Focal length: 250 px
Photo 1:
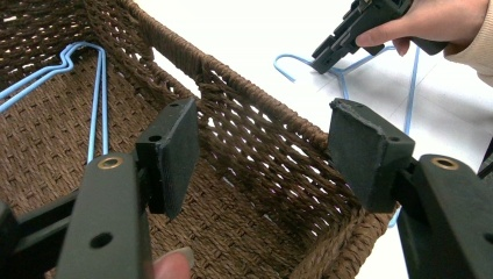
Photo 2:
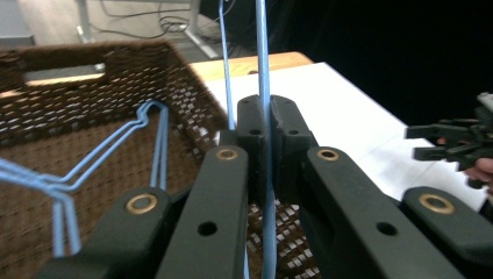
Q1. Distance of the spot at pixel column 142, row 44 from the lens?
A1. 33.4 cm.

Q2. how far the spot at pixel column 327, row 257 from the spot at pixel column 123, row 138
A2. 35.0 cm.

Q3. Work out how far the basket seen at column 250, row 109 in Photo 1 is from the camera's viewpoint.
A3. 17.3 cm.

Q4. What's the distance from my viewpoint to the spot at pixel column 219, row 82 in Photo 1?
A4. 18.3 cm.

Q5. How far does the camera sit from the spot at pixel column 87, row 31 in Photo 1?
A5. 32.4 cm.

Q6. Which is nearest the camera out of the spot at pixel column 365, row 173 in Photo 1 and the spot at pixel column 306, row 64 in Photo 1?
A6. The spot at pixel column 365, row 173 in Photo 1.

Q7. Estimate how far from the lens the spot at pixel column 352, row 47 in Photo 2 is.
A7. 115.9 cm.

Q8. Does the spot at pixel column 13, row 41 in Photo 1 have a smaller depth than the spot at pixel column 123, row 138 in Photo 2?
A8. Yes.

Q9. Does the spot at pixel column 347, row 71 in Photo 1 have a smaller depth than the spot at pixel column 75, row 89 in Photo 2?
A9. No.

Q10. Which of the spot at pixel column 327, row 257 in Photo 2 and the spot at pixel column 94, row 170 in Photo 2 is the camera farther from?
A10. The spot at pixel column 94, row 170 in Photo 2.

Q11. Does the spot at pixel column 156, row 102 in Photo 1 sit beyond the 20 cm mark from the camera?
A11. Yes.

